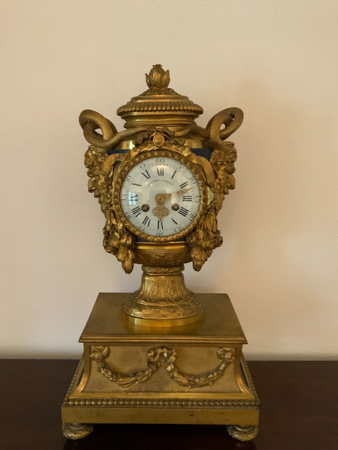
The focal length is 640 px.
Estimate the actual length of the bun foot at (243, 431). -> Approximately 3.6 centimeters.
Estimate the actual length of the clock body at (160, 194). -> Approximately 31.2 centimeters.
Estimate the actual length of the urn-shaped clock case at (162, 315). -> Approximately 42.5 centimeters.
